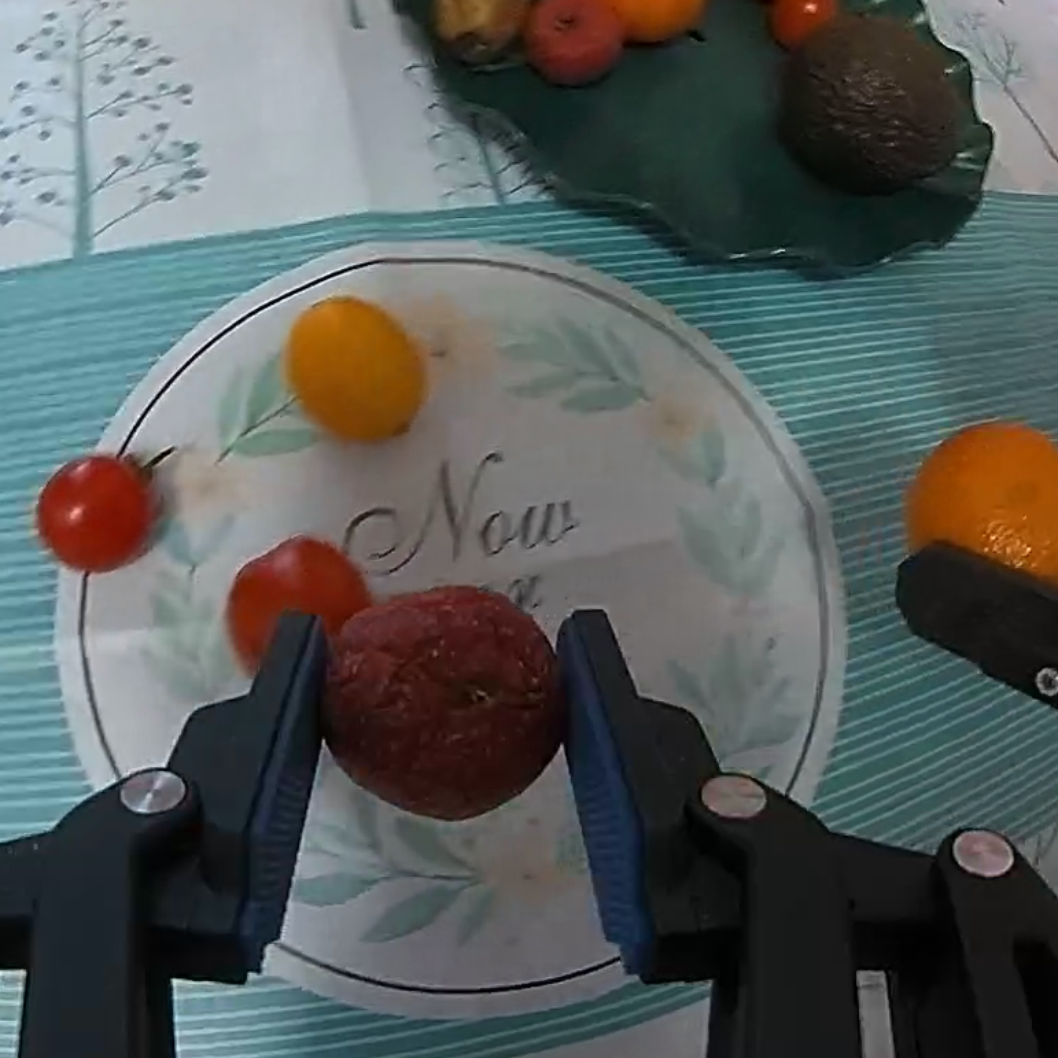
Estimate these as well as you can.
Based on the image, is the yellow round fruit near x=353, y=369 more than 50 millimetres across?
No.
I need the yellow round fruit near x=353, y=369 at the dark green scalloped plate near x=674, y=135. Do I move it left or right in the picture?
right
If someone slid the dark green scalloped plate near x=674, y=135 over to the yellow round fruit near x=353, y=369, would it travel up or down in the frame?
down
